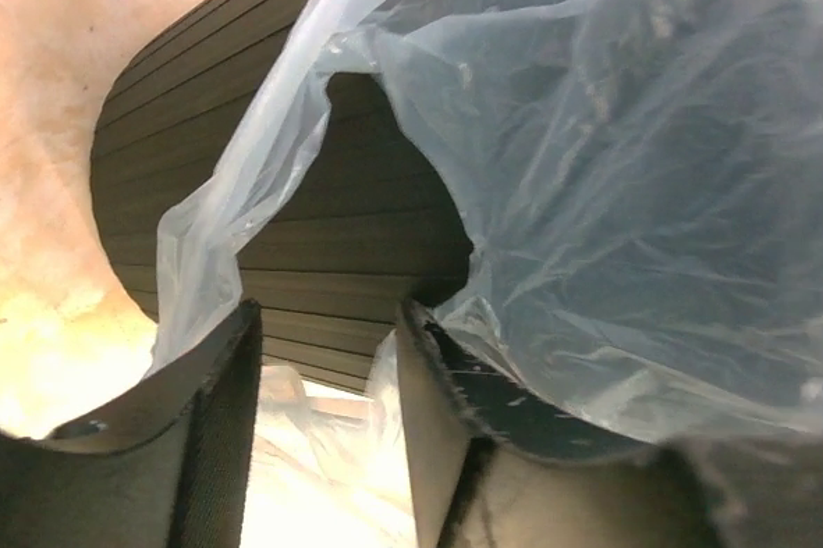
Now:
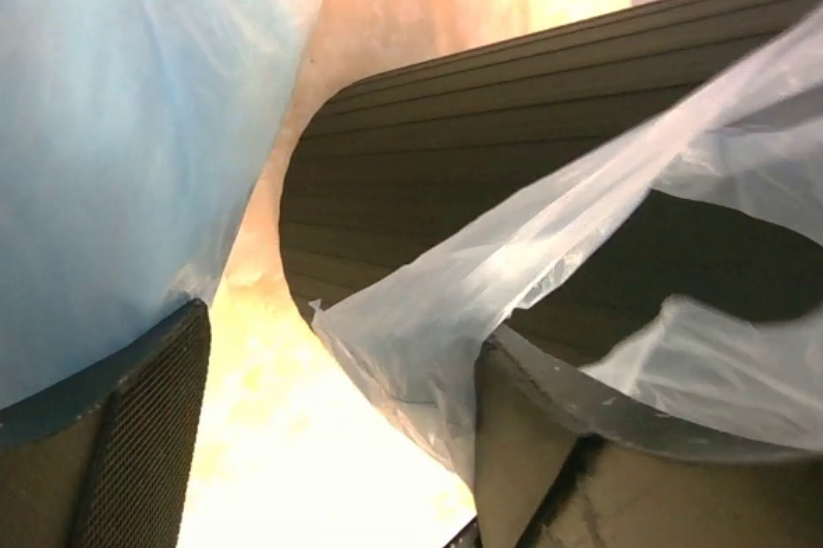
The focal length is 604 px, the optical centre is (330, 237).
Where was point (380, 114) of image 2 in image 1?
[163, 79]
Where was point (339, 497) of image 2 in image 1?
[276, 501]
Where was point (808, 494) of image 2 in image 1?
on the gripper
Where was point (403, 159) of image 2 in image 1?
[187, 129]
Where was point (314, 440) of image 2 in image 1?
hidden
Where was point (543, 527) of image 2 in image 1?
on the gripper
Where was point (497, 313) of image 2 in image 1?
moved
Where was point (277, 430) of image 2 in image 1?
hidden
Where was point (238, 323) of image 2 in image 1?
[85, 362]
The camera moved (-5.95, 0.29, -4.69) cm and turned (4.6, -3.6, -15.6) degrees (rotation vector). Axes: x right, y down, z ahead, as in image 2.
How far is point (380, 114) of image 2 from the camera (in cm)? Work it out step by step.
Match in image 1: (163, 79)
Lens distortion: small
Without the rotation = (163, 79) rotated by (-4.6, 3.6, 15.6) degrees = (246, 98)
Shift in x = 246 - 380 = -134 px
Pixels from centre = 246 - 330 = -84 px
Depth = (focal length · move right - pixels from centre · move ahead) / shift = (604 · (-5.95) - (-84) · (-4.69)) / (-134) = (-3593.8 - 393.96) / (-134) = -3987.76 / (-134) = 29.8 cm
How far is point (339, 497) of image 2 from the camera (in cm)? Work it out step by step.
Match in image 1: (276, 501)
Lens distortion: small
Without the rotation = (276, 501) rotated by (-4.6, 3.6, 15.6) degrees = (235, 538)
Shift in x = 235 - 339 = -104 px
Pixels from centre = 235 - 330 = -95 px
Depth = (focal length · move right - pixels from centre · move ahead) / shift = (604 · (-5.95) - (-95) · (-4.69)) / (-104) = (-3593.8 - 445.55) / (-104) = -4039.35 / (-104) = 38.8 cm
